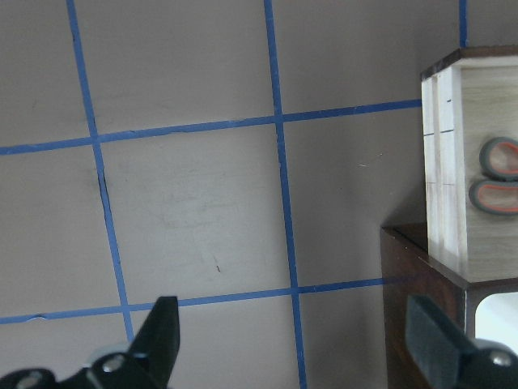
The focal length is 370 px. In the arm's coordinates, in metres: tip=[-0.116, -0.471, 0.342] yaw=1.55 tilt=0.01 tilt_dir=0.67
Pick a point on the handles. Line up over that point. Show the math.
Handles: at (498, 173)
Spot straight below the gripper: (269, 209)
Offset right in the picture ≈ 0.227 m
Offset up in the picture ≈ 0.053 m
Picture right, in the arm's axes = (cos(yaw), sin(yaw)) = (cos(1.55), sin(1.55)) = (0.021, 1.000)
Picture up, in the arm's axes = (-sin(yaw), cos(yaw)) = (-1.000, 0.021)
Move = offset right × picture right + offset up × picture up = 0.227 × (0.021, 1.000) + 0.053 × (-1.000, 0.021) = (-0.048, 0.228) m
Target = tip + move = (-0.116, -0.471) + (-0.048, 0.228) = (-0.164, -0.243) m
Length of the move = √((-0.048)² + 0.228²) = 0.233 m
Lined up to begin with (within 0.02 m)? 0.233 ≥ 0.02, so no
